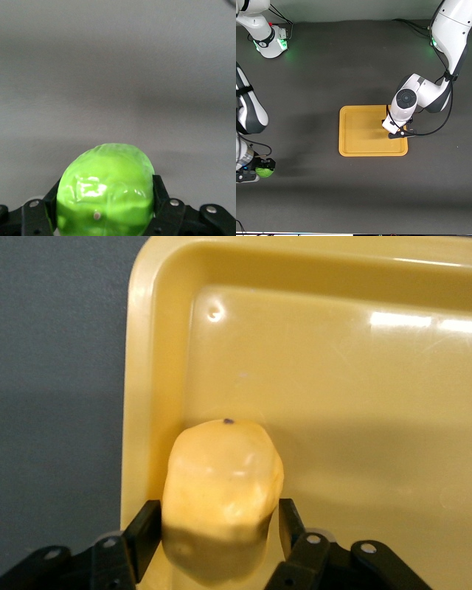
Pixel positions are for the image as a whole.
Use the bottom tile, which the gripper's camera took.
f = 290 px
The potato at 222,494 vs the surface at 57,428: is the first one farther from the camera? No
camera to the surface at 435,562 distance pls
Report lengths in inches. 7.0 in
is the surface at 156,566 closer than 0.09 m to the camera No
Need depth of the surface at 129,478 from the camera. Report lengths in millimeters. 150 mm
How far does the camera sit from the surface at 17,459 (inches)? 7.1 in
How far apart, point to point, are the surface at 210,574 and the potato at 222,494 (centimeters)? 4.0 cm
